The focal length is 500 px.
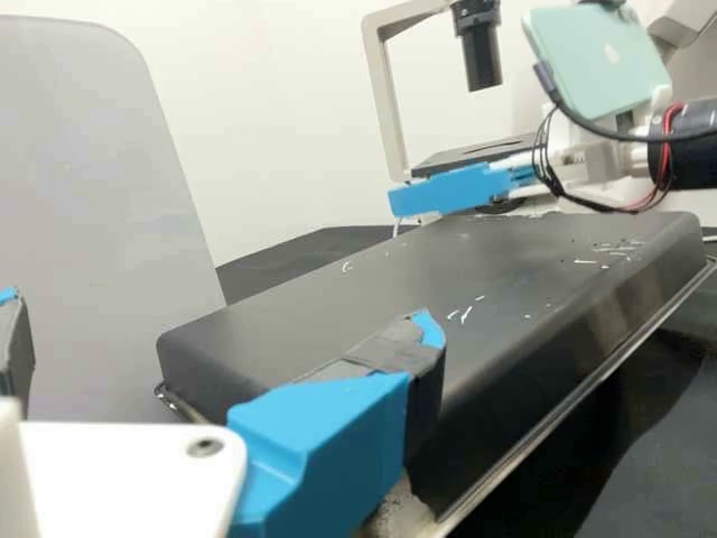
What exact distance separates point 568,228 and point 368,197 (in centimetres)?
78.9

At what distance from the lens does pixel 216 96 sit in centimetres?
111.0

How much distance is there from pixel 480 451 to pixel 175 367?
225 millimetres

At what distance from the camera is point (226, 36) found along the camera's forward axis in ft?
3.678

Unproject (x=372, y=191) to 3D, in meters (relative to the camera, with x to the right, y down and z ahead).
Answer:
(0.038, -0.182, 1.144)

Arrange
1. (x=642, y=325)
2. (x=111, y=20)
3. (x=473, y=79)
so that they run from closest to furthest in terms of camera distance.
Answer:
(x=642, y=325) < (x=473, y=79) < (x=111, y=20)

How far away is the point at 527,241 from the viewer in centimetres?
38.4

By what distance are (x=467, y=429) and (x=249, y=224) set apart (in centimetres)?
102.7

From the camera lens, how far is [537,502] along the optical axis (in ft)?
0.827

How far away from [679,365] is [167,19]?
1.089 meters

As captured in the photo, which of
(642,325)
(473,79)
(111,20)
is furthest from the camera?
(111,20)

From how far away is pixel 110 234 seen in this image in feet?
1.208

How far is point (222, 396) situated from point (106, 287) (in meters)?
0.142

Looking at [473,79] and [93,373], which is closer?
[93,373]

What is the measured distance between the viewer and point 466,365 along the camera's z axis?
22.3cm

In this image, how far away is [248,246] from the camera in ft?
3.859

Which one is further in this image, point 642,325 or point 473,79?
point 473,79

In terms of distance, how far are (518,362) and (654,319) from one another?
0.426ft

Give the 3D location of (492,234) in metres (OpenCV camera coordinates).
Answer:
(0.117, -0.031, 0.428)

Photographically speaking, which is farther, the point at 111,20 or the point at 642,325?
the point at 111,20

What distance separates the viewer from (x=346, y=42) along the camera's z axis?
106.4 centimetres

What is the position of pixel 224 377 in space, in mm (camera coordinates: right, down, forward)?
(-74, 60, 284)

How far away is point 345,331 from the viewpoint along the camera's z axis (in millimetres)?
296
